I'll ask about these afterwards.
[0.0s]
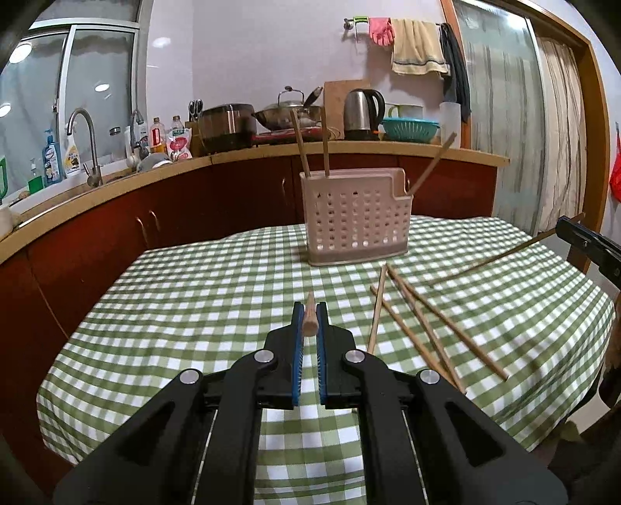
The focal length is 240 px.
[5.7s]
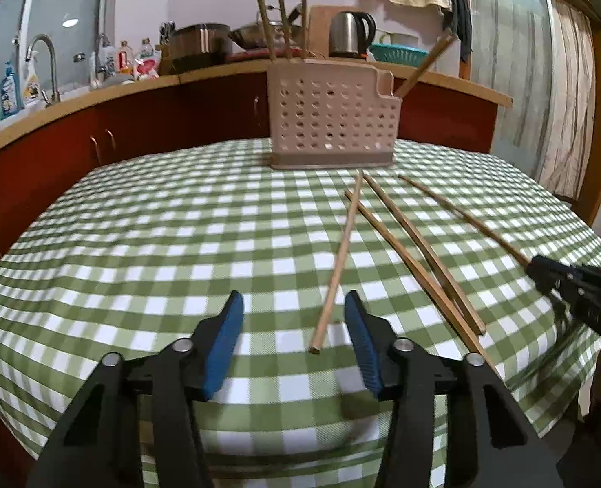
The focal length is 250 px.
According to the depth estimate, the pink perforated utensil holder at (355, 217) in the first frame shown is 37 centimeters from the camera.
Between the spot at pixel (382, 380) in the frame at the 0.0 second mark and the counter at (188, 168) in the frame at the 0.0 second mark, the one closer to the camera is the spot at pixel (382, 380) in the frame at the 0.0 second mark.
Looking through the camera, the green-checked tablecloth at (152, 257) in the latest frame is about 18 centimeters away.
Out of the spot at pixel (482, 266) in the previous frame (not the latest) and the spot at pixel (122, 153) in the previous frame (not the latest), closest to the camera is the spot at pixel (482, 266) in the previous frame (not the latest).
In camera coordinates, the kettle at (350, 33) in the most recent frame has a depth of 65 centimeters.
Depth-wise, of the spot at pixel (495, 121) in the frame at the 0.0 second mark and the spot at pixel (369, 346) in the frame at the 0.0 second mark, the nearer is the spot at pixel (369, 346) in the frame at the 0.0 second mark.
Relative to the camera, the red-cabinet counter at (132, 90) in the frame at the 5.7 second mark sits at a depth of 52 centimeters.
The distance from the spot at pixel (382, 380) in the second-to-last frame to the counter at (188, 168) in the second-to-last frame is 90 centimeters.
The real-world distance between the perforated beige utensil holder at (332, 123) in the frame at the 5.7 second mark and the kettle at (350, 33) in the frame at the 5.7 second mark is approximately 71 centimeters.
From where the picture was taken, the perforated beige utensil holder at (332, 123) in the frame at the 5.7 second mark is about 29 centimeters away.
